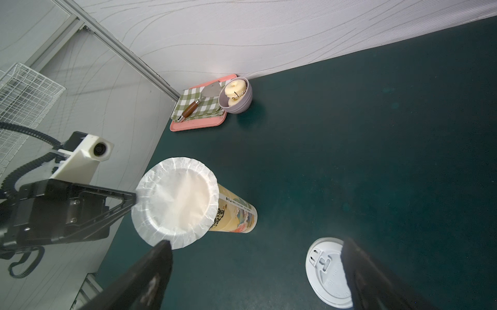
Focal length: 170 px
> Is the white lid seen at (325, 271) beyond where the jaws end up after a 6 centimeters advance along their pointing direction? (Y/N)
Y
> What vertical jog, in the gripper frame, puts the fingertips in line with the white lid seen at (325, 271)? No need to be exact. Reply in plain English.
20 centimeters down in the tool frame.
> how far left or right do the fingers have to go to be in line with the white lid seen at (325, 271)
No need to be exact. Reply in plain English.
Just about 12 centimeters right.
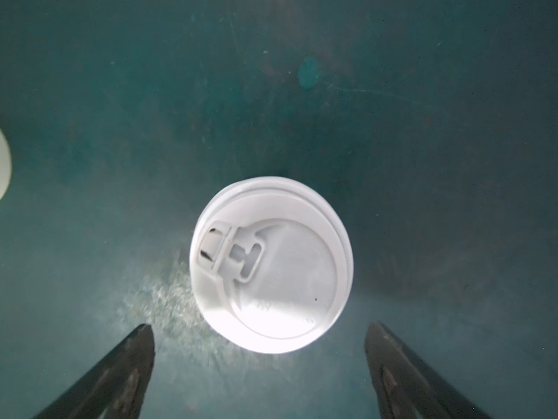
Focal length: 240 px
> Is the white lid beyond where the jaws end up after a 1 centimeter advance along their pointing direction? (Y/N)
Y
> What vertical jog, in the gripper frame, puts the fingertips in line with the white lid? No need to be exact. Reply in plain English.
1 centimeter up in the tool frame.
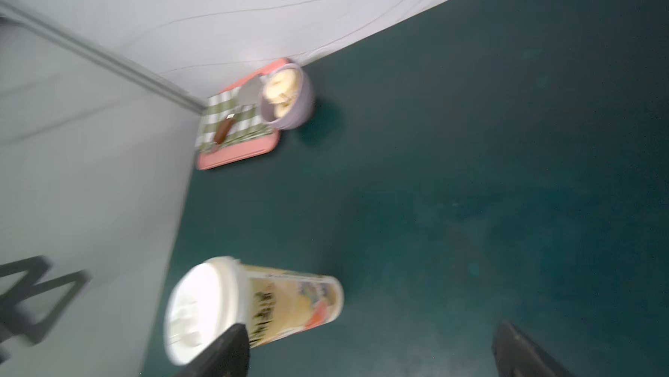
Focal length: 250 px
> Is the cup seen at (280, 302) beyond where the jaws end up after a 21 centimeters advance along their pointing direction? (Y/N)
N
